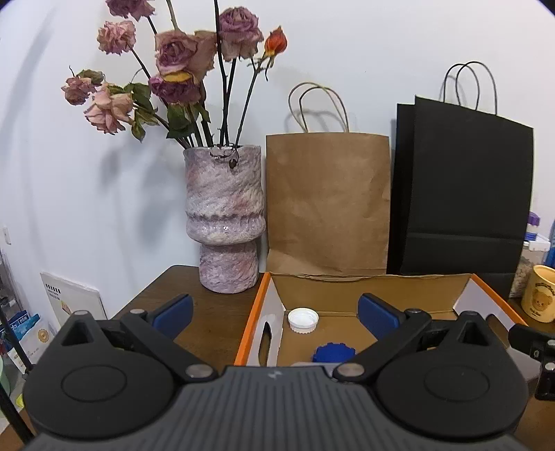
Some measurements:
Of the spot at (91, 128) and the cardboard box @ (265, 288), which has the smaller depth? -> The cardboard box @ (265, 288)
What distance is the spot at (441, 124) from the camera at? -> ~29.7 centimeters
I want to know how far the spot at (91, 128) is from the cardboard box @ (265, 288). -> ~61.9 centimeters
